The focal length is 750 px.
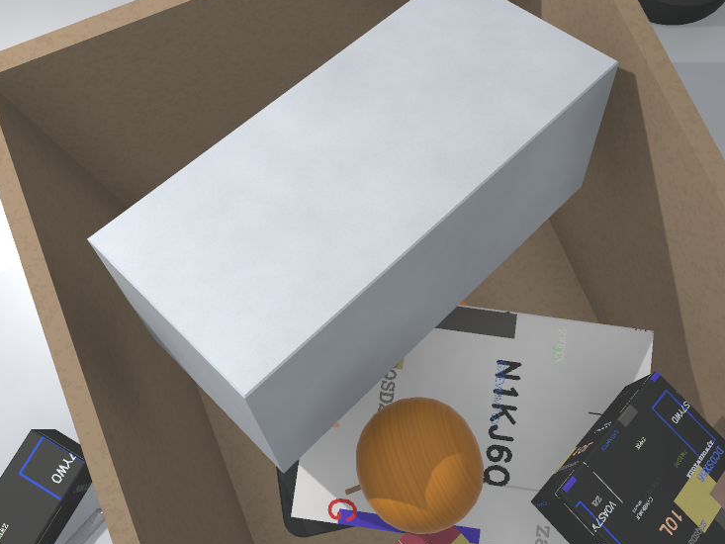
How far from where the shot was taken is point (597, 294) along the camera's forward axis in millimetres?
511

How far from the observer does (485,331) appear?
15.55 inches

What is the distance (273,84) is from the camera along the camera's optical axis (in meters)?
0.46

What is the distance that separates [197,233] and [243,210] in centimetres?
2.2

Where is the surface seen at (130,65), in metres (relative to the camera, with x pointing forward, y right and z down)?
(0.377, -0.117, -0.104)

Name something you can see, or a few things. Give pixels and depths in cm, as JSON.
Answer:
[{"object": "box", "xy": [360, 208], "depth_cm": 30.9}]

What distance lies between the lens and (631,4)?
344 millimetres

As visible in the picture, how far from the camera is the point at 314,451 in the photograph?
38.8 centimetres

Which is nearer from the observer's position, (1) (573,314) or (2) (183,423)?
(2) (183,423)

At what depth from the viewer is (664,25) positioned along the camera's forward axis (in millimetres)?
581

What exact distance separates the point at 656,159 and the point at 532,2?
0.418 ft

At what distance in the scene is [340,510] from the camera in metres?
0.38

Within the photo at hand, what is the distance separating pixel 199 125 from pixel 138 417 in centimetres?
19.2

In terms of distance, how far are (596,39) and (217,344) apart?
24.2 centimetres

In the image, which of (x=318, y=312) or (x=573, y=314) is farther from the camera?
(x=573, y=314)

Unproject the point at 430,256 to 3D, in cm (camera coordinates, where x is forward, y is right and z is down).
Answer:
(31.8, 2.9, -0.7)

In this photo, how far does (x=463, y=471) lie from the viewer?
33.0cm

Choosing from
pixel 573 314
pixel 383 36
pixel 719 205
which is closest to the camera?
pixel 719 205
